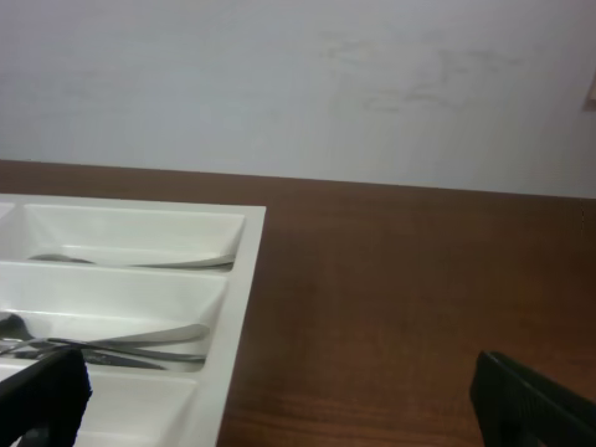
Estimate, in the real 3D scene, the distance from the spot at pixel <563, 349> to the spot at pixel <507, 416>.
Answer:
approximately 0.317 meters
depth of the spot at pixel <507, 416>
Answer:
approximately 0.083 meters
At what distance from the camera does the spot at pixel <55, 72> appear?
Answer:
approximately 0.570 meters
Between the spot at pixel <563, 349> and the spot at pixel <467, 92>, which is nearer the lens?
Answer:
the spot at pixel <563, 349>
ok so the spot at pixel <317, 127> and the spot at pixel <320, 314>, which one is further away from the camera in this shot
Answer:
the spot at pixel <317, 127>
